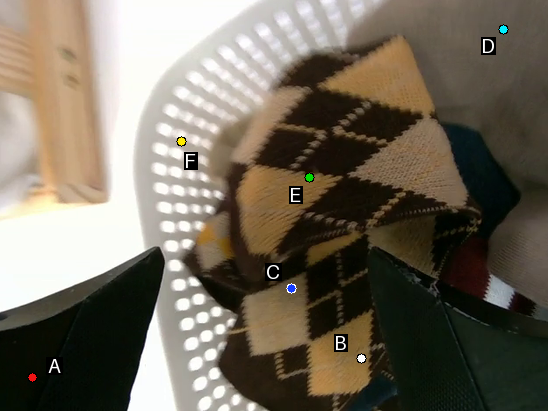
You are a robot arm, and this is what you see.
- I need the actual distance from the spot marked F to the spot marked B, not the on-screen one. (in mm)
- 157 millimetres
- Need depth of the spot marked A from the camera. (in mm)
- 70 millimetres
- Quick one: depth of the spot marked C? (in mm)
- 170 millimetres
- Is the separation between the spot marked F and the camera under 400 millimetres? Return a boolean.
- true
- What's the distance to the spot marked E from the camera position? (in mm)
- 122 millimetres
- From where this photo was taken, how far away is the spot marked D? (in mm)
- 129 millimetres
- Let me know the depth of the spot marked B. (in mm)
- 165 millimetres
